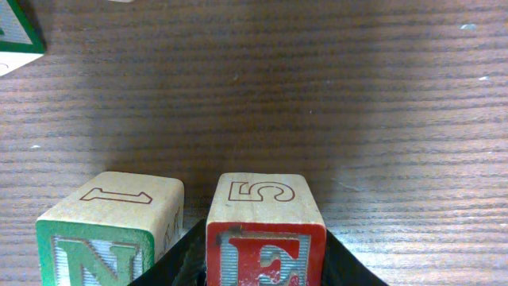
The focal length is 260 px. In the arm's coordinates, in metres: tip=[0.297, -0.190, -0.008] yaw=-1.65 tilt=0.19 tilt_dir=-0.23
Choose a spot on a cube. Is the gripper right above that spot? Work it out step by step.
Cube: pixel (265, 223)
Spot straight below the gripper: (253, 229)
Error right in the image ≈ 0.002 m
Error up in the image ≈ 0.021 m
Image right, in the arm's axes = (cos(yaw), sin(yaw)) = (cos(-1.65), sin(-1.65)) = (-0.079, -0.997)
Image up, in the arm's axes = (-sin(yaw), cos(yaw)) = (0.997, -0.079)
Move = error right × image right + error up × image up = 0.002 × (-0.079, -0.997) + 0.021 × (0.997, -0.079) = (0.021, -0.004) m
Target = tip + move = (0.297, -0.190) + (0.021, -0.004) = (0.318, -0.194) m
Distance to move = √(0.021² + (-0.004)²) = 0.021 m
Lined up (within 0.02 m)? 0.021 ≥ 0.02, so no
